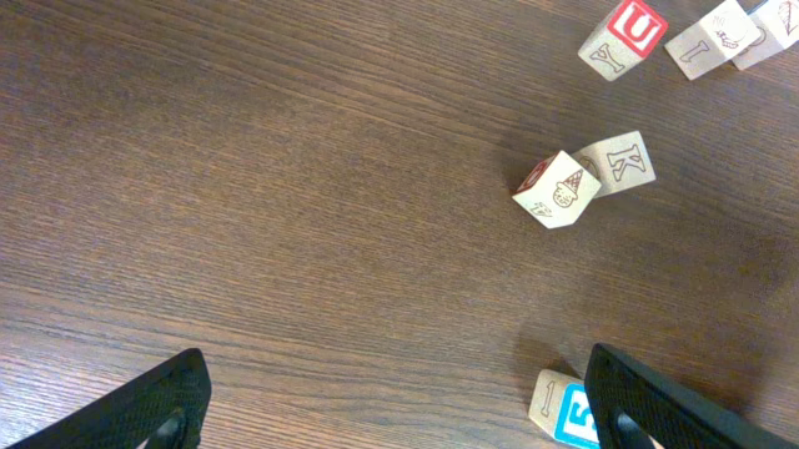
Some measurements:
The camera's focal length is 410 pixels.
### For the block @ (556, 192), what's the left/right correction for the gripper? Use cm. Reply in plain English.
About 8.5cm right.

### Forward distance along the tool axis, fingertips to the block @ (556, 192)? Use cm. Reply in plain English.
That'd be 13.5cm.

